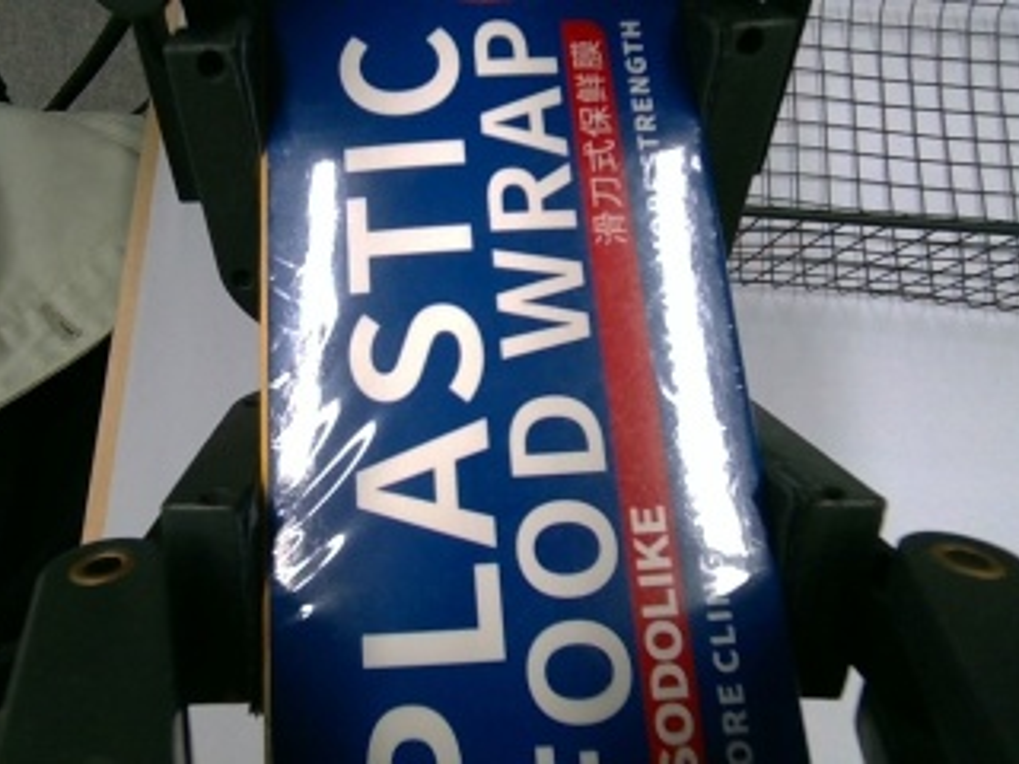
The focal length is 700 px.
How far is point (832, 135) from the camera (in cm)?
29.8
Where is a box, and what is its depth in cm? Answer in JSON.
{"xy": [527, 612], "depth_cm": 6.0}
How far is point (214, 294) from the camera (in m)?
0.283
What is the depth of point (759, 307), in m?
0.281
